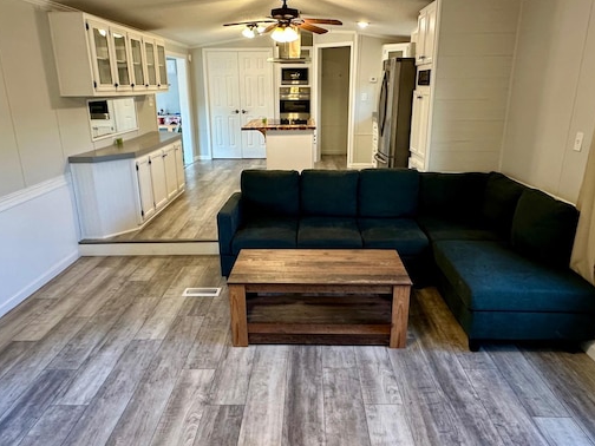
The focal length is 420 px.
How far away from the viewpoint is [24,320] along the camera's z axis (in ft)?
10.1

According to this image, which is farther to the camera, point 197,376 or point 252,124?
point 252,124

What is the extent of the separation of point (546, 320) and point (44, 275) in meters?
3.81

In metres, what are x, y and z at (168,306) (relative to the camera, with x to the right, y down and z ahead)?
(-0.99, 0.64, 3.26)

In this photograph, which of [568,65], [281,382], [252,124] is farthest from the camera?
[252,124]

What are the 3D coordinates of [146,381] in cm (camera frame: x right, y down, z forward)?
(-85, 89, 240)

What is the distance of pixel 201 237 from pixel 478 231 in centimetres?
262

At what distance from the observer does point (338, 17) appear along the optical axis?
6.02 metres

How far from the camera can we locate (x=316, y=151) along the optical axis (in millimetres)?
8521

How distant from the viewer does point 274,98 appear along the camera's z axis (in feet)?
27.9

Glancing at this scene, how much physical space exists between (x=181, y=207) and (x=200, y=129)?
3.77 m

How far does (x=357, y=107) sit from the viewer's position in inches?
293

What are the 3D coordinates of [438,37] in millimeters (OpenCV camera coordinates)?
(1240, -1635, 3684)

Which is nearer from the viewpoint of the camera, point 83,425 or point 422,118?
point 83,425

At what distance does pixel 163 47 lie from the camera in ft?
18.9

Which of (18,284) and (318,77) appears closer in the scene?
(18,284)

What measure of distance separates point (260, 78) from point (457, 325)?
269 inches

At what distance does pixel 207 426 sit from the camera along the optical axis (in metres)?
2.07

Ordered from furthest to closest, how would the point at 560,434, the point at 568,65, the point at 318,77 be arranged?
the point at 318,77 → the point at 568,65 → the point at 560,434

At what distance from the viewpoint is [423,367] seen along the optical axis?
2.50m

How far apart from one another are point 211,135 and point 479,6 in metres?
6.16

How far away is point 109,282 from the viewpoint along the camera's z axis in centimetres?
367

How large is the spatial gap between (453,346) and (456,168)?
196 centimetres
